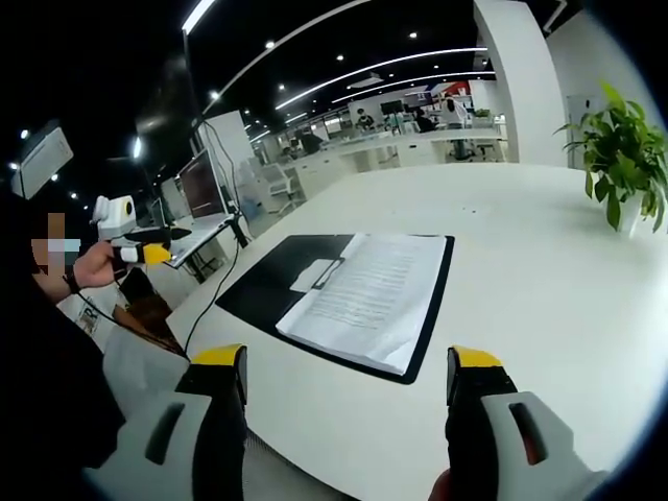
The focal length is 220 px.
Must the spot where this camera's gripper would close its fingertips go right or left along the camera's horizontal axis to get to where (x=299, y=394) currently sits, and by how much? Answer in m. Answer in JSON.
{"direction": "left", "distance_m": 0.059}

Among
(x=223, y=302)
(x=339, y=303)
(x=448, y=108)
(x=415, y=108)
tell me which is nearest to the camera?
(x=339, y=303)

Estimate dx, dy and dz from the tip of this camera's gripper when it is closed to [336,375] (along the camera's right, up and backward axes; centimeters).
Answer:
(-1.1, -8.8, -12.2)

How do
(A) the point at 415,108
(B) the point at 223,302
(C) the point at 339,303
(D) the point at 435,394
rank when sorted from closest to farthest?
1. (D) the point at 435,394
2. (C) the point at 339,303
3. (B) the point at 223,302
4. (A) the point at 415,108

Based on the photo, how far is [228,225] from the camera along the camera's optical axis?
0.636m

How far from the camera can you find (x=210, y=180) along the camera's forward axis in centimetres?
58.7

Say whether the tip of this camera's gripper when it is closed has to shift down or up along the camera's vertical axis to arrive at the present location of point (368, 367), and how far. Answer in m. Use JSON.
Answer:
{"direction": "down", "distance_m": 0.076}

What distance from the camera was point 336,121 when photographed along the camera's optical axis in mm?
4690

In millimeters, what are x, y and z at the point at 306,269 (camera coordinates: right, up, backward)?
(-79, -31, -479)

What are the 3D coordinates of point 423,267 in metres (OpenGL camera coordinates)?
(0.139, -0.021, -0.362)

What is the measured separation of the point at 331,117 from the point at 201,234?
17.139 ft

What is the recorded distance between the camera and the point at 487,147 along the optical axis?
3030 millimetres

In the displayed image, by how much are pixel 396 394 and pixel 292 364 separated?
14.8cm

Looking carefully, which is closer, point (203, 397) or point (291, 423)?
point (203, 397)

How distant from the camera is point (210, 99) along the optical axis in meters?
2.853

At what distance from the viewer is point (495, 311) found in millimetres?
242

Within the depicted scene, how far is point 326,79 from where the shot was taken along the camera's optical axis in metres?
3.893

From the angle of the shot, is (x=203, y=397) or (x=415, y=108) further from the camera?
(x=415, y=108)

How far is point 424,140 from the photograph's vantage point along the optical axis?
2.029m

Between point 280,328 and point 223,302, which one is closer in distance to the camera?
point 280,328

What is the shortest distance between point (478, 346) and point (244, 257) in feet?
2.184

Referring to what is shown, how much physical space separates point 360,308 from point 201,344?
331 millimetres

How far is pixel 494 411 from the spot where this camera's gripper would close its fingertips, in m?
0.090

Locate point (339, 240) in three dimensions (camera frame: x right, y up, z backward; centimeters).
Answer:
(-0.7, 3.8, -55.1)

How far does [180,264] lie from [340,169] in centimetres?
249.7

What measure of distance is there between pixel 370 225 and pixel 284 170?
121.57 inches

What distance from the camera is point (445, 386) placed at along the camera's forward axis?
0.190m
